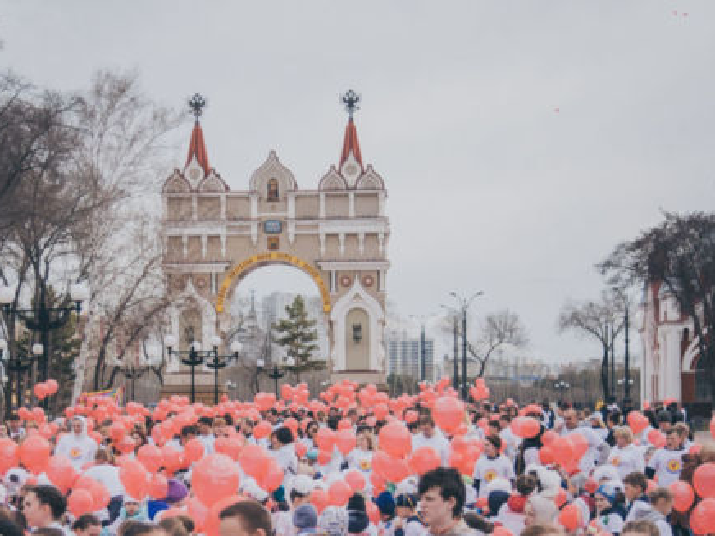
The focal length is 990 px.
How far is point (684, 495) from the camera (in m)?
10.422
